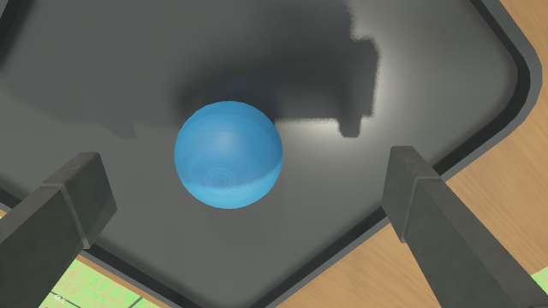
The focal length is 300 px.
Operator: How far from the tips of my gripper is the tray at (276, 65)? A rough figure will do.
Robot: 0.05 m.
Operator: In the wrist cam, what up/down offset separates the end effector's pointing axis from the spot at (204, 228)? A rough figure will do.
Robot: Down by 0.06 m.
Operator: How far must the fingertips go to be at the ball? A rough figure will do.
Robot: 0.01 m.
Operator: to get to the spot at (306, 277), which way does the gripper go and how far on each axis
A rough figure will do.
Robot: Right by 0.03 m, then down by 0.09 m, then forward by 0.03 m.
Operator: What's the horizontal offset of the spot at (204, 228) from the tool tip in this view? A rough figure will do.
Robot: Left by 0.03 m.
Operator: How far ahead, along the approach direction, is the spot at (204, 228) from the gripper fingers? A rough figure will do.
Robot: 0.04 m.
Operator: Point the gripper at the spot at (247, 246): going by the camera picture, up or down?
Robot: Down.
Operator: how far ahead along the gripper direction is the spot at (247, 246)
A rough figure will do.
Robot: 0.04 m.
